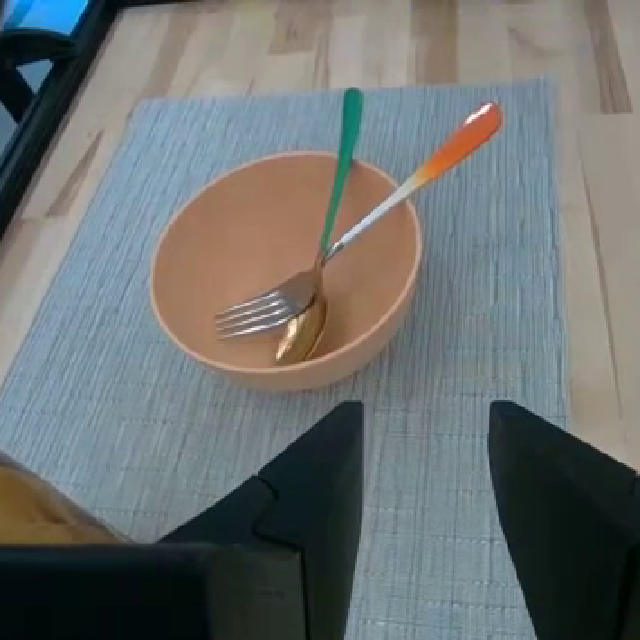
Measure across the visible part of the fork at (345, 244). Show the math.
Actual size: about 19.2 cm
Opposite edges: (227, 338), (500, 123)
Size in pixels = sqrt((500 - 227)^2 + (338 - 123)^2) = 347 px
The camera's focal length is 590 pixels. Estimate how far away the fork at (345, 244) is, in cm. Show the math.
Depth = focal length * actual size / size in pixels = 590 * 19.2 / 347 = 32.6 cm
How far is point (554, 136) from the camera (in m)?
0.43
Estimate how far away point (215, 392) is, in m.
0.35
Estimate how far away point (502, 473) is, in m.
0.10
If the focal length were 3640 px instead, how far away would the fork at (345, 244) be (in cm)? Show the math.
Depth = focal length * actual size / size in pixels = 3640 * 19.2 / 347 = 201.4 cm
